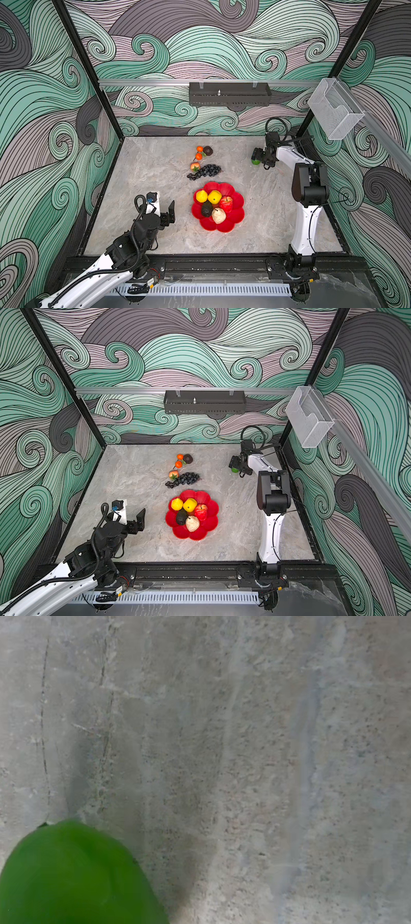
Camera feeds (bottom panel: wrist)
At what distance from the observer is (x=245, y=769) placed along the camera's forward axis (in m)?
0.130

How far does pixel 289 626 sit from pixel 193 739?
4.6 cm

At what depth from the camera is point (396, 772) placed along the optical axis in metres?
0.130

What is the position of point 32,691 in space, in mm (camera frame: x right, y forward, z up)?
(-69, 131, 30)

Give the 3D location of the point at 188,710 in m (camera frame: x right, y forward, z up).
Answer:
(-0.007, 0.131, 0.019)

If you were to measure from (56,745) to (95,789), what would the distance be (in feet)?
0.076

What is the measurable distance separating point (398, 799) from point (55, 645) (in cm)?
13.0

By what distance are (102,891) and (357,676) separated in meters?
0.104

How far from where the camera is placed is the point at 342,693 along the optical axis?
0.132 m

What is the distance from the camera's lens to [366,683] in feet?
0.434

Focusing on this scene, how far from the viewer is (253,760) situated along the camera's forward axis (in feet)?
0.428

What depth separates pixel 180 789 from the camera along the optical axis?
129 millimetres

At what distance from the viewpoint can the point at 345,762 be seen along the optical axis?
5.14 inches

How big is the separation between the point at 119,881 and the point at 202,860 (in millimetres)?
43

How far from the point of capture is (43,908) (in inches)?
3.24

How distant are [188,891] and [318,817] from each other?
5.0 centimetres

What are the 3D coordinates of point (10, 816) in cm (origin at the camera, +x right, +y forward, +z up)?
(-7.9, 12.8, -1.7)

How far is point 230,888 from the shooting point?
127mm
